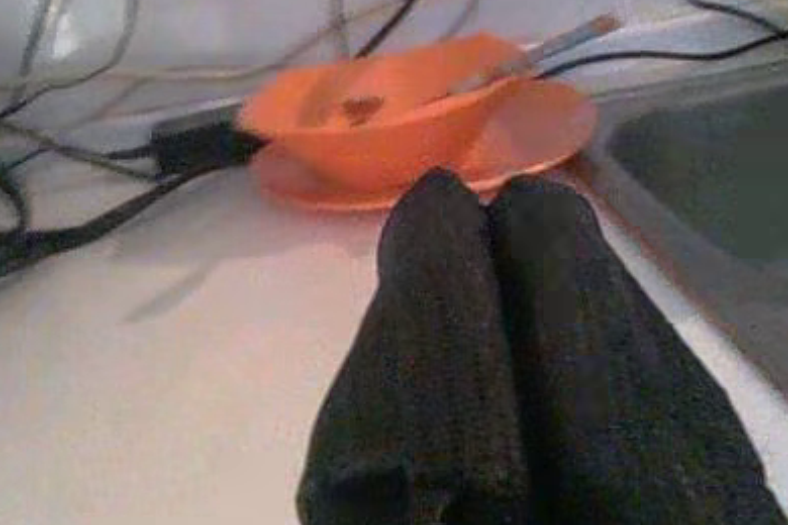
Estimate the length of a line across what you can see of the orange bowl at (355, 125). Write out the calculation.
Physical size ≈ 12.8 cm
Edges: (273, 141), (503, 98)
Size in the image = √((503 − 273)² + (141 − 98)²) = 234 px
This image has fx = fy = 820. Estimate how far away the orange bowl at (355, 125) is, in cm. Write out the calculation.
Distance from the camera = focal length × physical size / size in the image = 820 × 12.8 / 234 = 44.9 cm
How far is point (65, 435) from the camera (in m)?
0.320
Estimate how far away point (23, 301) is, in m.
0.445
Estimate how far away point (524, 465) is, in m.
0.060
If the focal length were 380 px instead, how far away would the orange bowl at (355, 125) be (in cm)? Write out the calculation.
Distance from the camera = focal length × physical size / size in the image = 380 × 12.8 / 234 = 20.8 cm
